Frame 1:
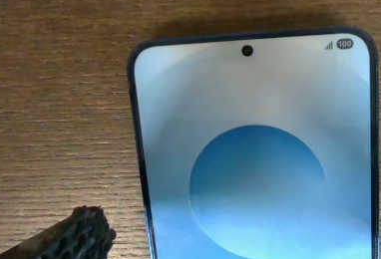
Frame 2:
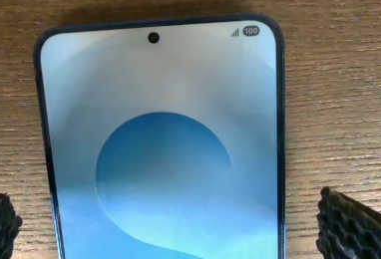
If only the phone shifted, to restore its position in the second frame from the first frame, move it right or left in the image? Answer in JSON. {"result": "left"}
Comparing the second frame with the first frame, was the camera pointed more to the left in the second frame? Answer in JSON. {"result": "no"}
